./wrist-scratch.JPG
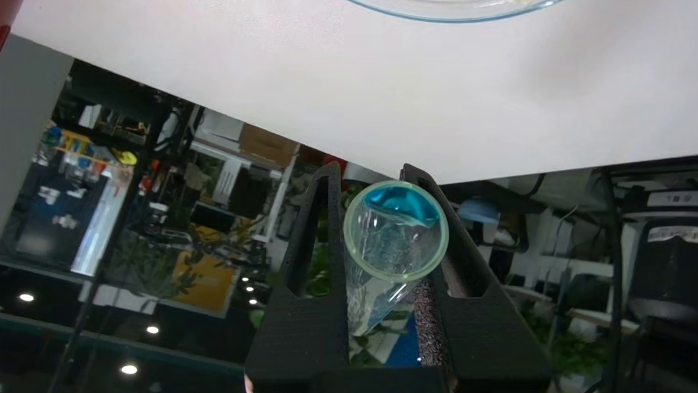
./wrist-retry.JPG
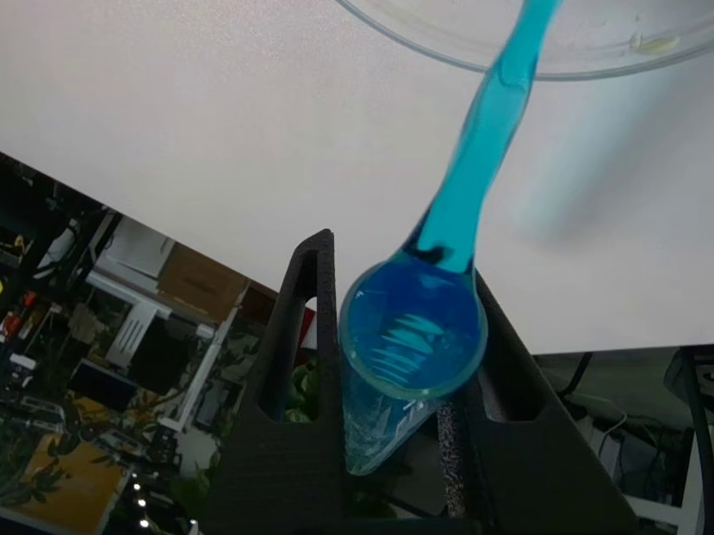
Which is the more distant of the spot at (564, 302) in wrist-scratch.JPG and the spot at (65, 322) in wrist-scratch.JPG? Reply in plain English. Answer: That would be the spot at (65, 322) in wrist-scratch.JPG.
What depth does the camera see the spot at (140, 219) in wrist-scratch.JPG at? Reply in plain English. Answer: Approximately 2.47 m.
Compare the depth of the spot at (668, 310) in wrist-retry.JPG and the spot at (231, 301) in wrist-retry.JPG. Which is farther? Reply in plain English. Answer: I'd go with the spot at (231, 301) in wrist-retry.JPG.
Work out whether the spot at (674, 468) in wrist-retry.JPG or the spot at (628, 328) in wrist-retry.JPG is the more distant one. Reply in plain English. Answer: I'd go with the spot at (674, 468) in wrist-retry.JPG.
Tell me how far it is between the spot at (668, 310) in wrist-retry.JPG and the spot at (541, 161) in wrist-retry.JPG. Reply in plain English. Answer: About 0.11 m, straight-line.
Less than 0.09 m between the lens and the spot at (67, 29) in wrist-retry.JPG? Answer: no
